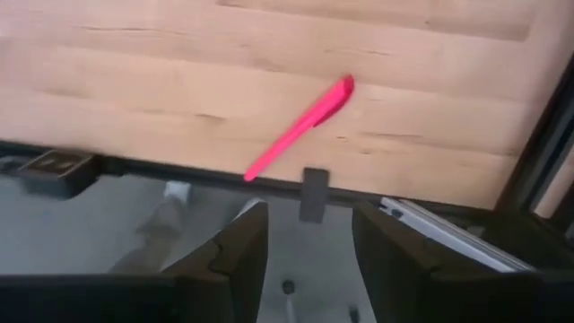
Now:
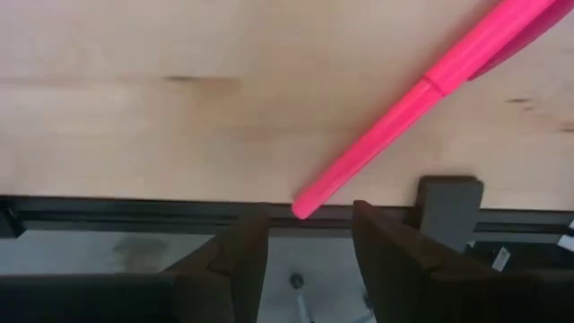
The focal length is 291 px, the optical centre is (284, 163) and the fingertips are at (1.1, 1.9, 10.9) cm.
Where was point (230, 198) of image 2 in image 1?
[215, 169]
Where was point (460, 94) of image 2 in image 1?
[316, 131]
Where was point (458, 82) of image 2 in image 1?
[310, 127]
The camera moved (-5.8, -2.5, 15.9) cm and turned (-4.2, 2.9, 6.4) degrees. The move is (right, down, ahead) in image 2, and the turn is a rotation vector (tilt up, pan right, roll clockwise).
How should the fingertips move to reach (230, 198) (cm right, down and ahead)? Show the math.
Same point in image 1: (215, 169)
Lens distortion: small
Without the rotation = (215, 169) rotated by (4.2, -2.9, -6.4) degrees = (199, 156)
Parallax in y = 156 - 198 = -42 px
Pixels from centre = 156 - 163 = -7 px
Depth = (focal length · move down - pixels from centre · move ahead) / parallax = (291 · (-2.5) - (-7) · 15.9) / (-42) = (-727.5 - (-111.3)) / (-42) = -616.2 / (-42) = 14.7 cm
Right of the camera = (x - centre x) · depth / focal length = (230 - 284) · 14.7 / 291 = -2.7 cm
Down from the camera = (y - centre y) · depth / focal length = (198 - 163) · 14.7 / 291 = 1.8 cm
From the fingertips = (right, down, depth) - fingertips = (-2.7, 1.8, 14.7) - (1.1, 1.9, 10.9) = (-3.8, -0.1, 3.8) cm
Between the fingers? no
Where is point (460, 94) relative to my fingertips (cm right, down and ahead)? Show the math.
Same point in image 1: (316, 131)
Lens distortion: small
Without the rotation = (316, 131) rotated by (4.2, -2.9, -6.4) degrees = (296, 107)
Parallax in x = 296 - 460 = -164 px
Pixels from centre = 296 - 284 = 12 px
Depth = (focal length · move right - pixels from centre · move ahead) / parallax = (291 · (-5.8) - 12 · 15.9) / (-164) = (-1687.8 - 190.8) / (-164) = -1878.6 / (-164) = 11.5 cm
Right of the camera = (x - centre x) · depth / focal length = (460 - 284) · 11.5 / 291 = 7.0 cm
Down from the camera = (y - centre y) · depth / focal length = (94 - 163) · 11.5 / 291 = -2.7 cm
From the fingertips = (right, down, depth) - fingertips = (7.0, -2.7, 11.5) - (1.1, 1.9, 10.9) = (5.9, -4.6, 0.6) cm
Between the fingers? no
